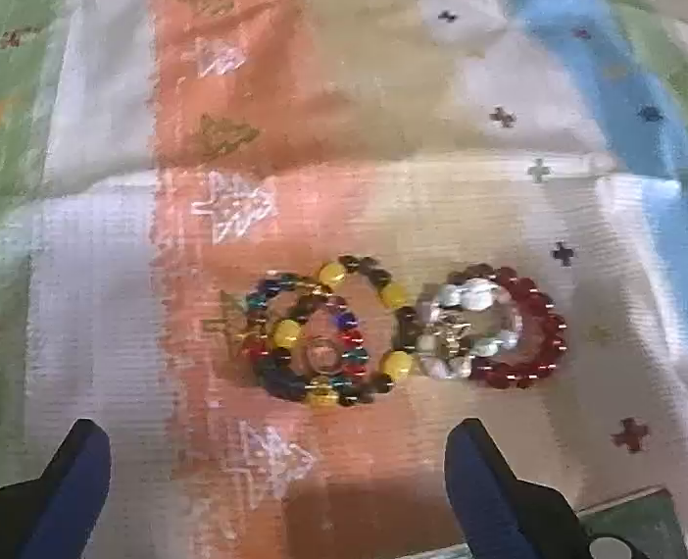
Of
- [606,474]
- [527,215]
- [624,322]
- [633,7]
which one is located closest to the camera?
[606,474]

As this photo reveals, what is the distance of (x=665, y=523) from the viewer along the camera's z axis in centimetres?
21.0

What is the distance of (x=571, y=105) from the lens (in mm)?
421

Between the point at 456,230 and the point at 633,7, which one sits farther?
the point at 633,7

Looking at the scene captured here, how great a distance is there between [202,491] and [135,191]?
0.16 metres

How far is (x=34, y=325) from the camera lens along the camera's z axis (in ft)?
0.85

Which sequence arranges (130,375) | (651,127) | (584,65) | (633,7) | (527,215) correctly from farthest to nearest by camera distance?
(633,7)
(584,65)
(651,127)
(527,215)
(130,375)

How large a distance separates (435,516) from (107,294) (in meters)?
0.19

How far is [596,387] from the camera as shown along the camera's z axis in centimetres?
30.4

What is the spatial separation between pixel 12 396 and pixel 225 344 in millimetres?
104

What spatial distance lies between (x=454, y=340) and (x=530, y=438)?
0.06 metres

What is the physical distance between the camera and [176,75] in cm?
36.3

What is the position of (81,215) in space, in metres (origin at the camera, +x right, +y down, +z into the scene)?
(-0.133, -0.033, 0.286)

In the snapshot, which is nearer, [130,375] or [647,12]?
[130,375]

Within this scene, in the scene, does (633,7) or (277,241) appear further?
(633,7)

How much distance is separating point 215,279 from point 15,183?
0.423ft

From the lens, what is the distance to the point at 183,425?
0.25 metres

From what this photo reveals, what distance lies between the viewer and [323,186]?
329mm

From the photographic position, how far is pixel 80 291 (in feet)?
0.90

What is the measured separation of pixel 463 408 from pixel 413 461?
0.127 ft

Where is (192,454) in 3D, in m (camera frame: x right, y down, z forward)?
(-0.064, 0.075, 0.245)

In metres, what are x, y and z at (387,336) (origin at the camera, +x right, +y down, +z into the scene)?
(0.022, 0.029, 0.301)

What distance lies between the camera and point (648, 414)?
0.29 m
